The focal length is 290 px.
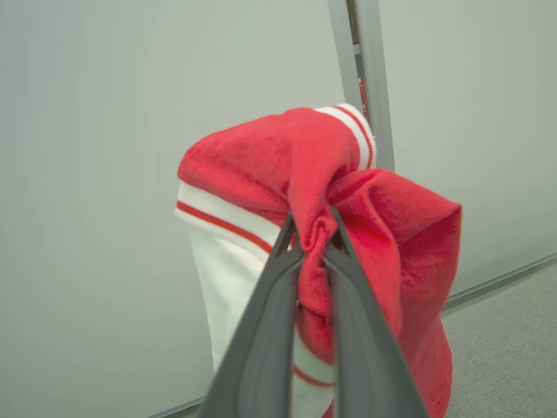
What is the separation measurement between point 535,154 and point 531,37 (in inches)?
9.92

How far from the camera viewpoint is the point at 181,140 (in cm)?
47.4

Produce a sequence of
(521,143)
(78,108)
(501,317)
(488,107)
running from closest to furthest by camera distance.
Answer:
(501,317), (78,108), (488,107), (521,143)

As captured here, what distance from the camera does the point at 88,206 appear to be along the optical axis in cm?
49.9

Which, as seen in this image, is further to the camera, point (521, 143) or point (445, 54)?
point (521, 143)

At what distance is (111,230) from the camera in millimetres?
522

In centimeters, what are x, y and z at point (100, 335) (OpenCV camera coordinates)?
(-36.9, 26.2, 61.3)

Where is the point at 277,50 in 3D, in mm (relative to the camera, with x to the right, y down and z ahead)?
(-2, -254, 444)

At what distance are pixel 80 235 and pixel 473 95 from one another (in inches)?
30.41

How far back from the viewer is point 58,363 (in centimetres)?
62.8

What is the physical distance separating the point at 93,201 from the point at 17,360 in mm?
419

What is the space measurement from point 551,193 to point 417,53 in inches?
20.56

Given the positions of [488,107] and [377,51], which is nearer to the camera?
[377,51]

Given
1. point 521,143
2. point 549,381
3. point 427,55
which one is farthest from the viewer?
point 521,143

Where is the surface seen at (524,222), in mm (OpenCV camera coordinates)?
(625, 35, 658)

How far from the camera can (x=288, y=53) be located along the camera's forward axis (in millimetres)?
447

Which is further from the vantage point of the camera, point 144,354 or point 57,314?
point 144,354

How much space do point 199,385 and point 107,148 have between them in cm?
57.1

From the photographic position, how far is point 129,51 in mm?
418

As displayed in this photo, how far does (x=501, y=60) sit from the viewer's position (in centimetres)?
48.8

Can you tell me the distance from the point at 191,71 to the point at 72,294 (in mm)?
473

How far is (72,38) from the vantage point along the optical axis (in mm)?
403

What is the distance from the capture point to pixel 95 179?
1.580 ft
